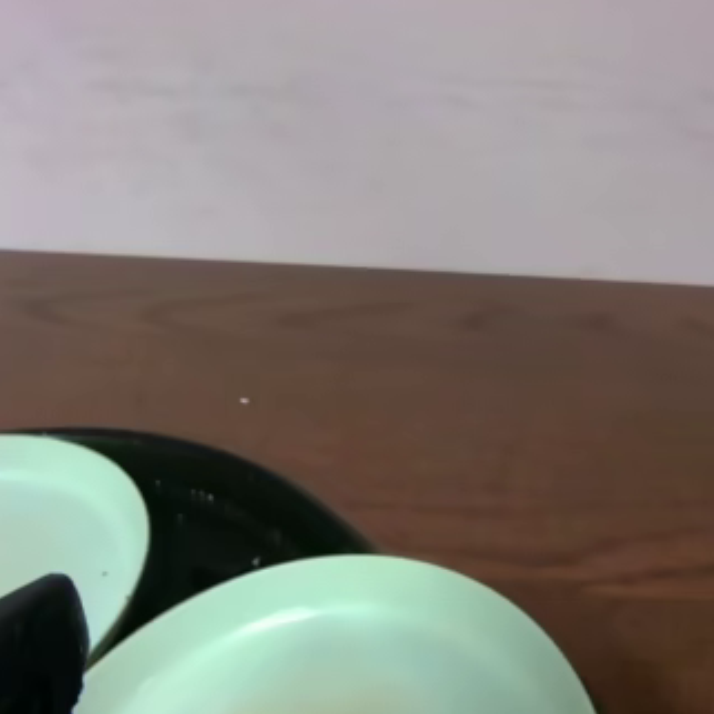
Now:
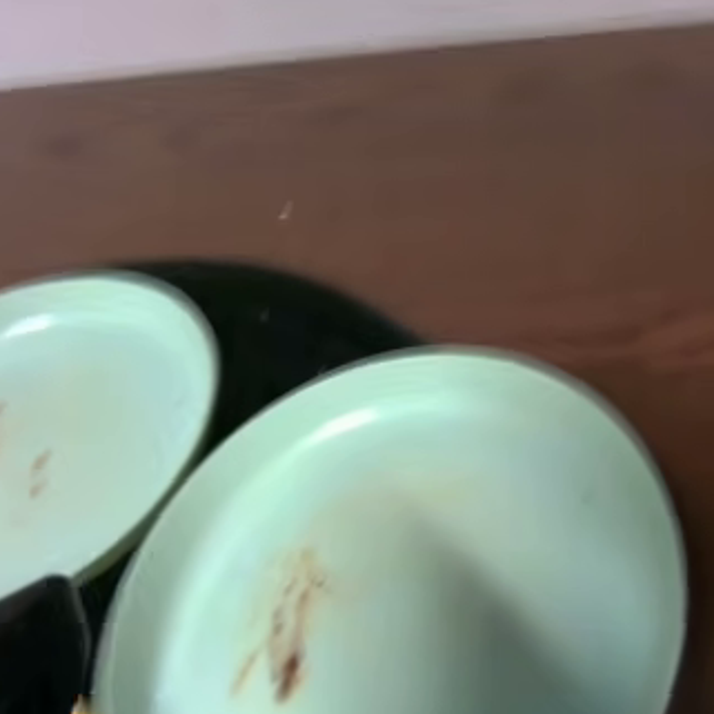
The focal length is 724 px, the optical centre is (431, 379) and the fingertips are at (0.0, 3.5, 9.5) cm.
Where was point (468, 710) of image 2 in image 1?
out of view
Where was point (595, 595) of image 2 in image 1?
out of view
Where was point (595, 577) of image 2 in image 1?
out of view
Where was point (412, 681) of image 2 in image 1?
out of view
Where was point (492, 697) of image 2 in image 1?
out of view
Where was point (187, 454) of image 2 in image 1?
[105, 632]
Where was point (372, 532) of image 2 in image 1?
out of view
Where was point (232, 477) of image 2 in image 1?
[143, 666]
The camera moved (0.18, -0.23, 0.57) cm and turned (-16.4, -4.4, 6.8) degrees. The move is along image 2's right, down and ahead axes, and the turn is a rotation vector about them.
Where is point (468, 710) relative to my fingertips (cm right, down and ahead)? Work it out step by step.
In image 1: out of view, so can't triangulate
Depth ≈ 21.2 cm
Right of the camera = (x − centre x) × depth ÷ focal length = (468 − 431) × 21.2 ÷ 724 = 1.1 cm
Down from the camera = (y − centre y) × depth ÷ focal length = (710 − 379) × 21.2 ÷ 724 = 9.7 cm
Offset = (right, down, depth) − fingertips = (1.1, 9.7, 21.2) − (0.0, 3.5, 9.5) = (1.1, 6.2, 11.7) cm
Between the fingers? no
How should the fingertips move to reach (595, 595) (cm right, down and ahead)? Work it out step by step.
In image 1: out of view, so can't triangulate
Depth ≈ 21.9 cm
Right of the camera = (x − centre x) × depth ÷ focal length = (595 − 431) × 21.9 ÷ 724 = 5.0 cm
Down from the camera = (y − centre y) × depth ÷ focal length = (595 − 379) × 21.9 ÷ 724 = 6.5 cm
Offset = (right, down, depth) − fingertips = (5.0, 6.5, 21.9) − (0.0, 3.5, 9.5) = (5.0, 3.0, 12.4) cm
Between the fingers? no
